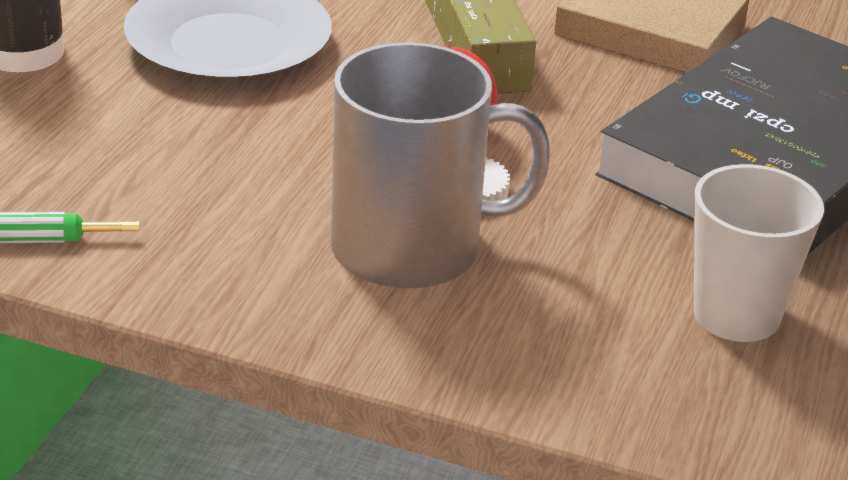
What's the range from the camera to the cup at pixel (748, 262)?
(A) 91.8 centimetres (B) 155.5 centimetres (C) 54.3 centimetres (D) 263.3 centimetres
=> A
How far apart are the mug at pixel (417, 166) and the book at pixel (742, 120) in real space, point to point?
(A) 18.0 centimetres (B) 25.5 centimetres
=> B
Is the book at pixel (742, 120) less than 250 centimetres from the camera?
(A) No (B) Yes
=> B
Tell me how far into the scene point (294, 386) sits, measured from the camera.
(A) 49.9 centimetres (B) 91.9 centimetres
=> B
